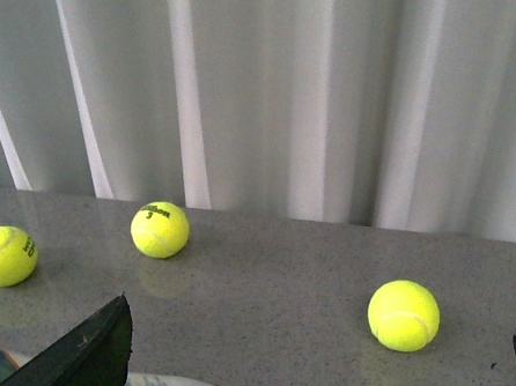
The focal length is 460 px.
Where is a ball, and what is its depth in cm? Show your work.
Pixel: (1, 255)
Edge pixels: (2, 225), (2, 286)
Size in pixels = 286 - 225 = 61 px
Real size ≈ 6.7 cm
Depth = focal length * real size / size in pixels = 460 * 6.7 / 61 = 50.5 cm
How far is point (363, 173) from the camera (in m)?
0.642
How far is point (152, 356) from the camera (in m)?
0.444
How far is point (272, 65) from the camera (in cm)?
58.4
